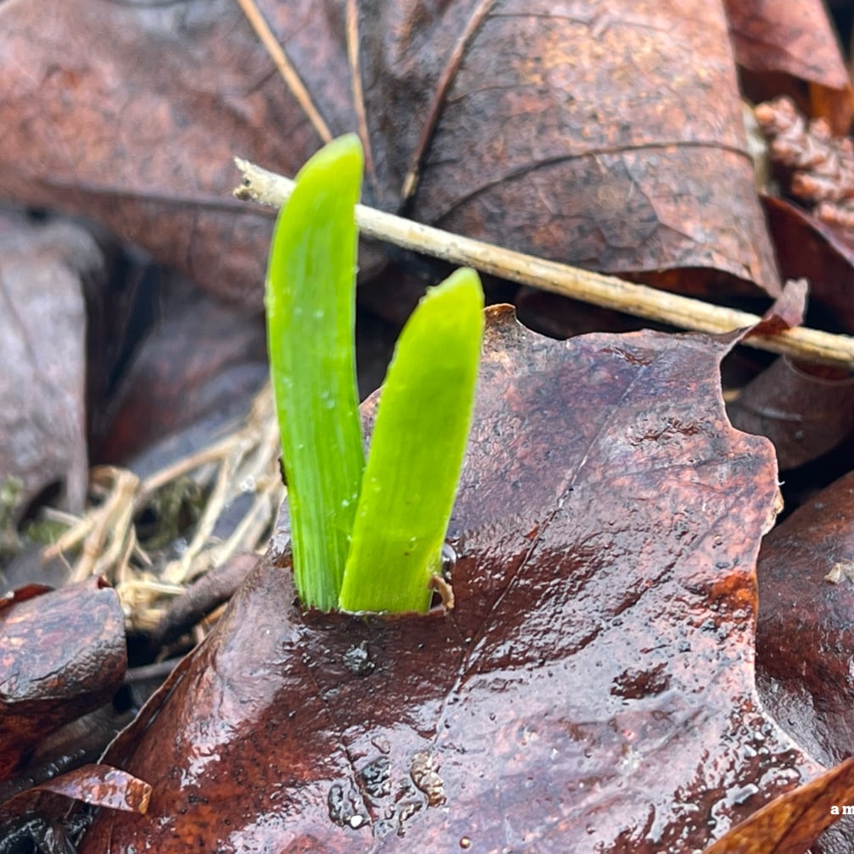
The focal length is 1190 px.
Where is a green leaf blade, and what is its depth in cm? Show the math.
Position in the image: (318, 362)
Edge pixels: (318, 154), (318, 606)
Span in pixels = 606 - 154 = 452 px
Actual span ≈ 3.8 cm
Distance = focal length · actual span / span in pixels = 1190 · 3.8 / 452 = 10.0 cm
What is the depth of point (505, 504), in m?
0.12
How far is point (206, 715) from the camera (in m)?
0.11
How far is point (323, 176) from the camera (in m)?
0.09
